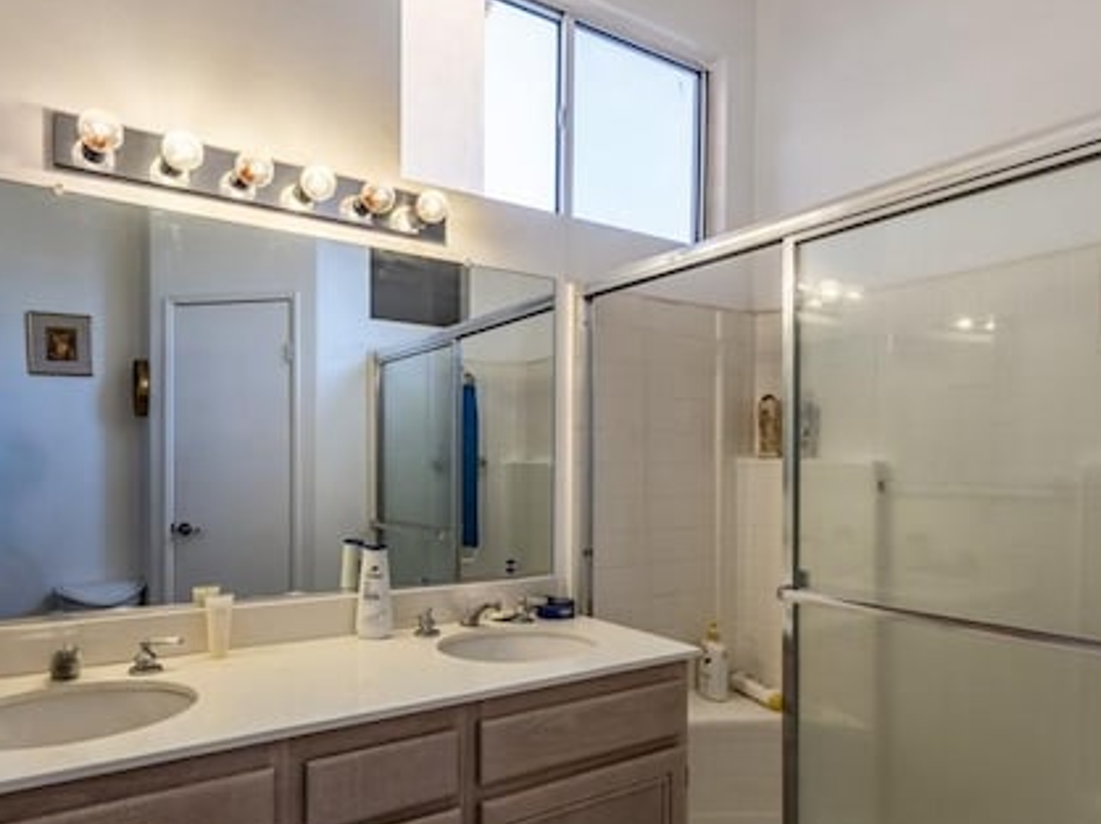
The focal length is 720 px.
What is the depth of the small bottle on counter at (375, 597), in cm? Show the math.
Edge pixels: (374, 544), (373, 638)
Physical span ≈ 25.9 cm
Apparent span = √((374 - 373)² + (638 - 544)²) = 94 px
Distance from the camera = focal length · physical span / apparent span = 720 · 25.9 / 94 = 198.4 cm
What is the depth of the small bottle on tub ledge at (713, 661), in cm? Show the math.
Edge pixels: (711, 622), (714, 701)
Physical span ≈ 29.8 cm
Apparent span = √((714 - 711)² + (701 - 622)²) = 79 px
Distance from the camera = focal length · physical span / apparent span = 720 · 29.8 / 79 = 271.6 cm
